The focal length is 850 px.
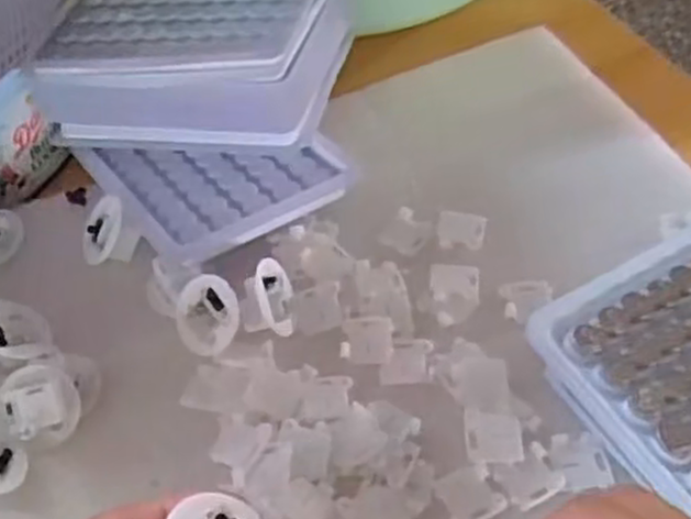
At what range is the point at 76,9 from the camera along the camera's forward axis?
0.40 m

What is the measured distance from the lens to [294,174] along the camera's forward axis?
38.4cm

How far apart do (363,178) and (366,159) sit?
0.01 meters

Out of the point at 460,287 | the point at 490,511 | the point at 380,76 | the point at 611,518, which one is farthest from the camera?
the point at 380,76

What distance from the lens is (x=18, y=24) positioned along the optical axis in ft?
1.09

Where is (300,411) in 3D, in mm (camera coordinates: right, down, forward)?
(-18, 59, 328)

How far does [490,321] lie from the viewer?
35.5cm

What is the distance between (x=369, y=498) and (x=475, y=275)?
110 millimetres

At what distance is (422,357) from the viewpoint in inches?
13.55

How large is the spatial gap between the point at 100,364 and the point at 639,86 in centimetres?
30.9

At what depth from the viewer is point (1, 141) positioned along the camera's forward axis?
0.38 meters

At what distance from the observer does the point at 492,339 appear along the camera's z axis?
349 millimetres

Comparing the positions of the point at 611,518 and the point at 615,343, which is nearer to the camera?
the point at 611,518

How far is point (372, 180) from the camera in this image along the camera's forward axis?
0.41m

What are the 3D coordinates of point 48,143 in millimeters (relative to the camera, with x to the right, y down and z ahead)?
(-149, -58, 412)

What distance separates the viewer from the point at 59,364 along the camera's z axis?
1.092 ft

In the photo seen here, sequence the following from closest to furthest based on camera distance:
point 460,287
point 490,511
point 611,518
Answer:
1. point 611,518
2. point 490,511
3. point 460,287

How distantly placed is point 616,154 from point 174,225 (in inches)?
8.21

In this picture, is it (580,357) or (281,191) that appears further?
(281,191)

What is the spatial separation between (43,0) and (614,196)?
0.27m

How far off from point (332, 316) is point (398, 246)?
48 mm

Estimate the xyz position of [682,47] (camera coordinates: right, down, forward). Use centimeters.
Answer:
(59.4, -37.6, 158.0)
